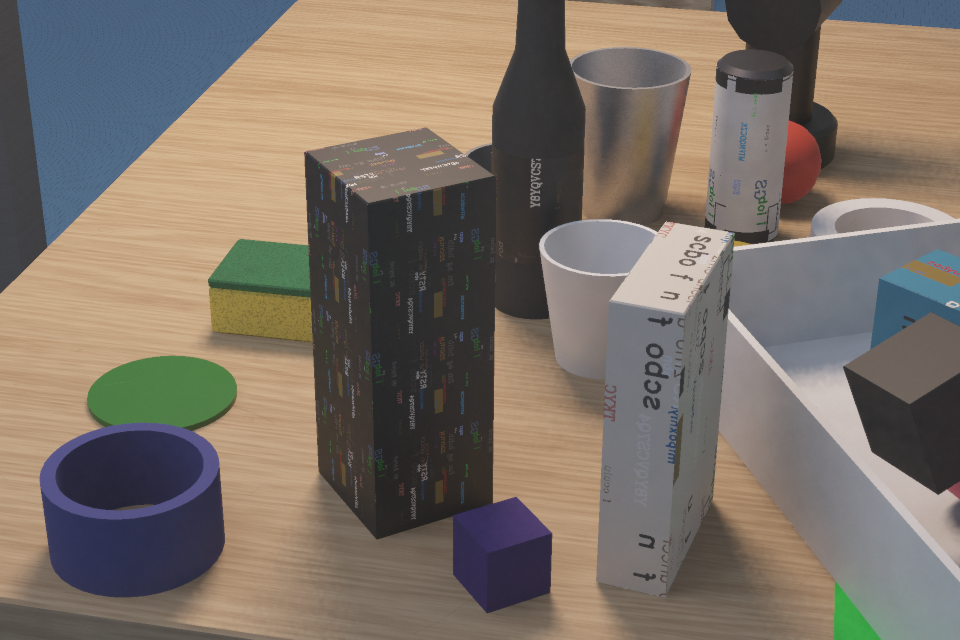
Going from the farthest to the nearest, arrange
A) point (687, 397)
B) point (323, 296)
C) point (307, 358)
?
1. point (307, 358)
2. point (323, 296)
3. point (687, 397)

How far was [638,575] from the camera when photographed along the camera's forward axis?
34.92 inches

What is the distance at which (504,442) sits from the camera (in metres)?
1.019

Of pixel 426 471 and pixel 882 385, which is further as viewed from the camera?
pixel 426 471

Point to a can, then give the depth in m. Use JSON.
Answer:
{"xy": [748, 144], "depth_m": 1.210}

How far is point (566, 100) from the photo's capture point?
1.092 m

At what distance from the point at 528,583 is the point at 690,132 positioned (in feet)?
2.144

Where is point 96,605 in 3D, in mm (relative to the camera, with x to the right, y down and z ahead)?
(-194, 144, 880)

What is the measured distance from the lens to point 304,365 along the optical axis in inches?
43.22

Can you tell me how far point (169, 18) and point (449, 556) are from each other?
3046mm

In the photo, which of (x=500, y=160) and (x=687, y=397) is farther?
(x=500, y=160)

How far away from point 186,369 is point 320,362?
16.9cm

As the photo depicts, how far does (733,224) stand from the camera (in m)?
1.241

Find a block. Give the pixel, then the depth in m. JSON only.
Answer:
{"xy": [913, 400], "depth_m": 0.844}

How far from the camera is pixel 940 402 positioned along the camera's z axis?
2.785ft

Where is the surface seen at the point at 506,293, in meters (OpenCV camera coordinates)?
(0.018, -0.018, 1.153)

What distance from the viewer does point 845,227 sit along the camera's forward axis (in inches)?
49.45

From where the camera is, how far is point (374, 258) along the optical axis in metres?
0.853
